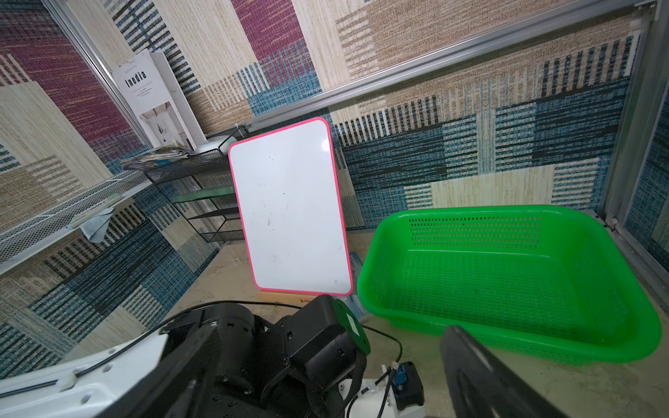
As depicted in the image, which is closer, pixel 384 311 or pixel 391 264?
pixel 384 311

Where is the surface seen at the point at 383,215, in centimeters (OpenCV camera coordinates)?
(16.4, 2.3, 72.6)

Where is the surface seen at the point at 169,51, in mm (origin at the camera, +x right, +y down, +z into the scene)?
(-436, -393, 635)

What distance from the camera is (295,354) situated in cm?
21.0

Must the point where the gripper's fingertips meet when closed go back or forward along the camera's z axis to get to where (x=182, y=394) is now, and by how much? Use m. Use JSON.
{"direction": "back", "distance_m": 0.019}

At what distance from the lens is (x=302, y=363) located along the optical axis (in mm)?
214

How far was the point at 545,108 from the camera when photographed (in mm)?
468

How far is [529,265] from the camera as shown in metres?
0.467

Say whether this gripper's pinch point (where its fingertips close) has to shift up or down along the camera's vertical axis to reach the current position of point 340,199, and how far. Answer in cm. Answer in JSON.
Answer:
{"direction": "up", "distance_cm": 6.5}

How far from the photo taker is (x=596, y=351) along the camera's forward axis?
0.266 meters

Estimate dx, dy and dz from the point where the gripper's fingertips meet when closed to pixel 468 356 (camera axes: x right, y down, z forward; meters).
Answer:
(0.046, -0.003, -0.016)

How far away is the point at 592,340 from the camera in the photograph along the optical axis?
1.128ft

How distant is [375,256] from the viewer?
0.505 metres

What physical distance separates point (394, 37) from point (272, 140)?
318 millimetres

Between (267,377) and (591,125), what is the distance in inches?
26.93

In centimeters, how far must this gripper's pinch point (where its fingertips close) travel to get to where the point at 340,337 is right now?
13.7

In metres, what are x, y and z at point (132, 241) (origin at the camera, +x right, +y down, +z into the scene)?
(-0.625, 0.101, 0.743)

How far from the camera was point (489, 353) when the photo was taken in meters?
0.077

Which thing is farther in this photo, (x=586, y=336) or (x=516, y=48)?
(x=516, y=48)

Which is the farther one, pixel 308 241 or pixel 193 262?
pixel 193 262

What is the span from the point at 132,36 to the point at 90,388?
81.4cm

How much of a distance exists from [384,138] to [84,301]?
2.962 ft

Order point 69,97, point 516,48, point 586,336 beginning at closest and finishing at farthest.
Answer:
1. point 586,336
2. point 516,48
3. point 69,97

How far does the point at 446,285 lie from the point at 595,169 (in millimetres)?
386

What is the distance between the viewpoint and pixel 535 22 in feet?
1.273

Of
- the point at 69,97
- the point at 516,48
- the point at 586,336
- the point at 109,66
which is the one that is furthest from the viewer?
the point at 109,66

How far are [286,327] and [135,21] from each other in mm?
831
